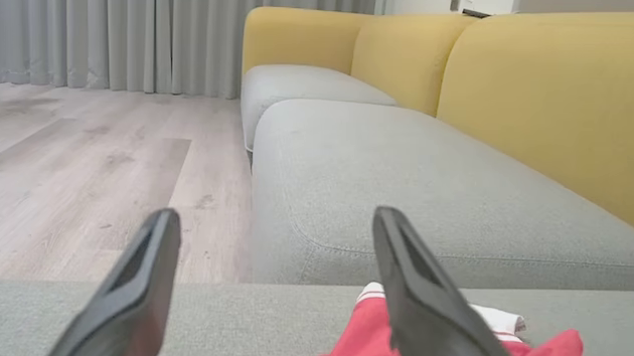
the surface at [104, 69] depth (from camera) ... 11.0 ft.
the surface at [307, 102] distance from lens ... 4.9 ft.
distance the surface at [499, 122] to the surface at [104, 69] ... 9.5 ft.
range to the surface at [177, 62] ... 11.3 ft.
